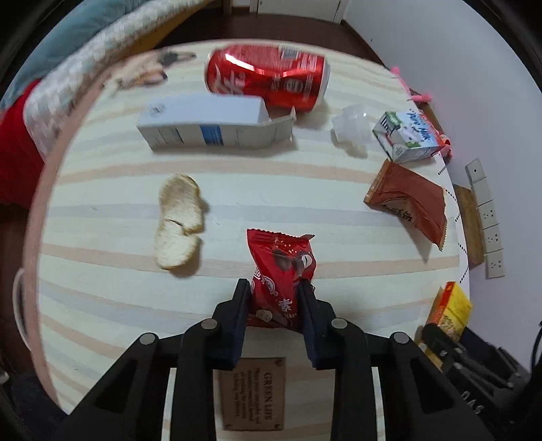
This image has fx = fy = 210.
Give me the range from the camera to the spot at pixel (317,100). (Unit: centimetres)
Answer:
15.6 cm
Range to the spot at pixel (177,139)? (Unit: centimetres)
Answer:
15.3 cm
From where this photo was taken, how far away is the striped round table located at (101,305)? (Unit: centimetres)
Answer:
12.1 cm
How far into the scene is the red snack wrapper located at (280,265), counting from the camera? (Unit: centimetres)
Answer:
11.0 cm
